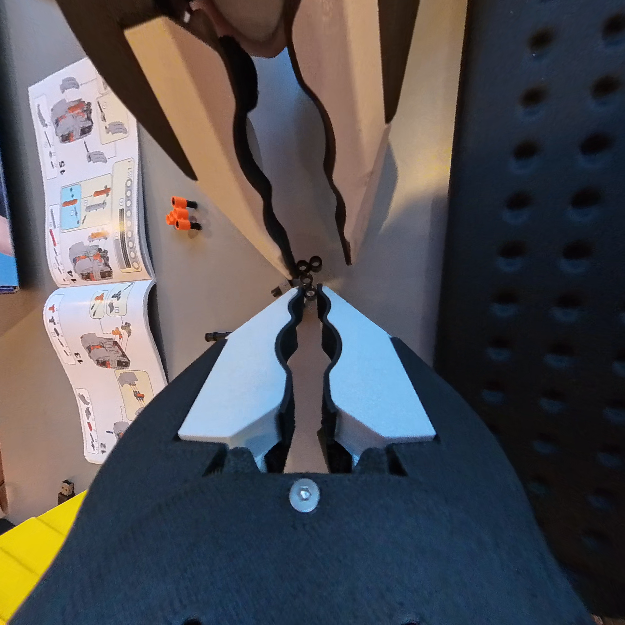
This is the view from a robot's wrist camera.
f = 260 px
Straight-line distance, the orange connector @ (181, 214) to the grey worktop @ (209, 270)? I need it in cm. ~4.4 cm
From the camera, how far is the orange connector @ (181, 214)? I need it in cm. Close to 18.8 cm.
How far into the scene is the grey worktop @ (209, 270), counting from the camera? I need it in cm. 20.3 cm.
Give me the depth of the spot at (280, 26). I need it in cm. Roughly 9.7 cm.
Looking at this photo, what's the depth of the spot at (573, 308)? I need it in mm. Estimated at 116 mm.
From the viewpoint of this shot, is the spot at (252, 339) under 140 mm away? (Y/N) Y
